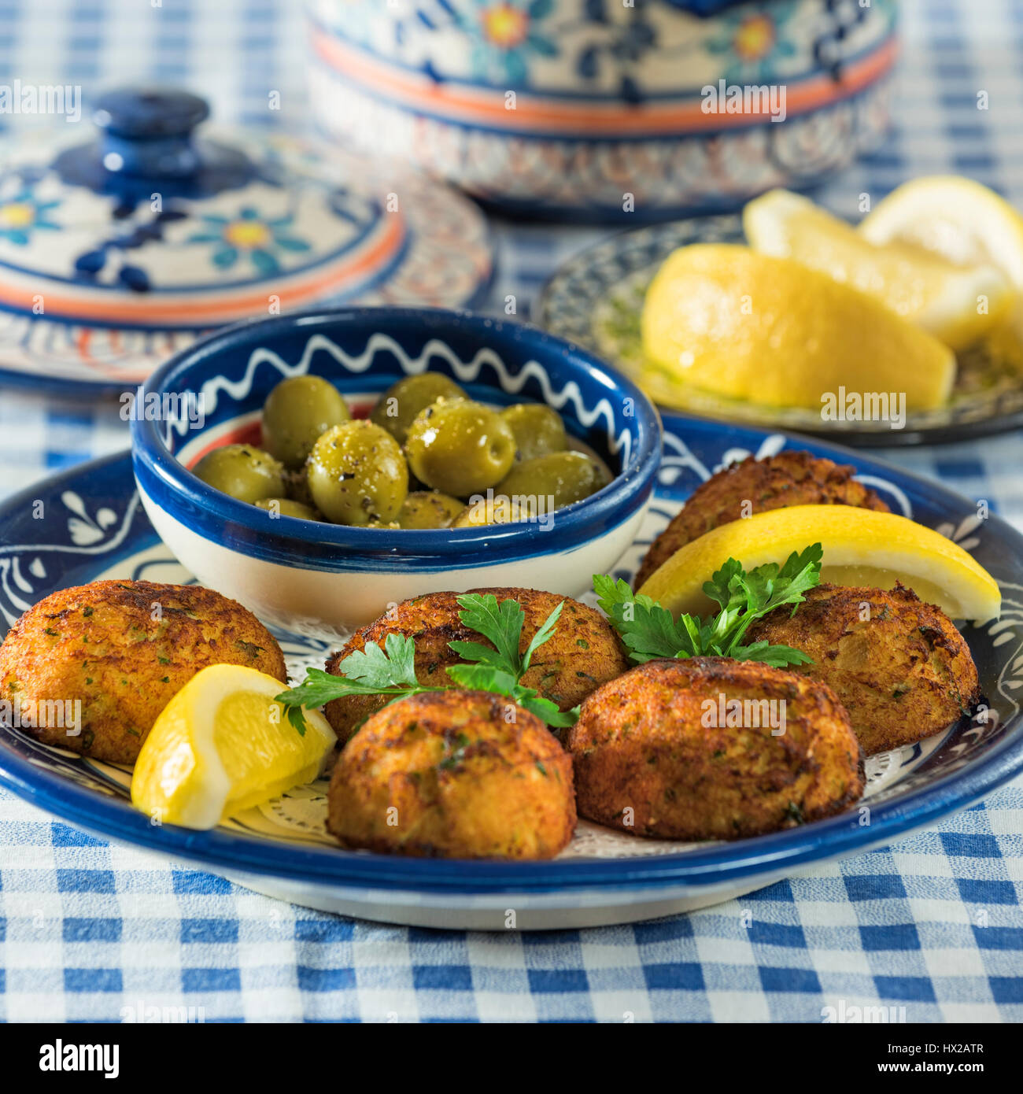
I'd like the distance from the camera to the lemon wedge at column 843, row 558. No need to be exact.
51 cm
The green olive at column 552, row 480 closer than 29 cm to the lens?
No
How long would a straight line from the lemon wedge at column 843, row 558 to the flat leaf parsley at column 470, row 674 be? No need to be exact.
10 cm
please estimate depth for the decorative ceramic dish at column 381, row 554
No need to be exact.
49 cm
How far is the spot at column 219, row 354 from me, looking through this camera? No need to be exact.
55 cm
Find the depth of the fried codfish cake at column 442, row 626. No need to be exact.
48 cm
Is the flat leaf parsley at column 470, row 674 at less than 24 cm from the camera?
No
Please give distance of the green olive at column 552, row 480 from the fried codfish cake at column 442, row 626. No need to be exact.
7 cm
